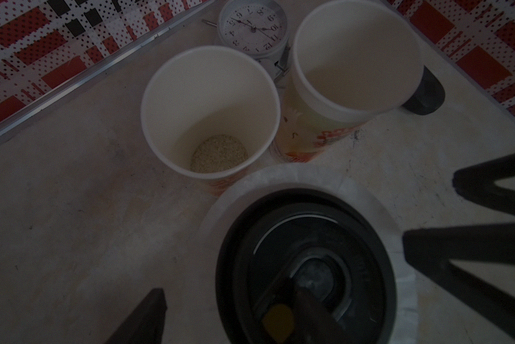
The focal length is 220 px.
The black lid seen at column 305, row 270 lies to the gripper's right.
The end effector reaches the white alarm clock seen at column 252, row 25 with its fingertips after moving 35 mm to the right, 131 mm up and 301 mm forward.
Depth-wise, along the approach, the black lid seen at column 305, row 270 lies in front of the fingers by 7 mm.
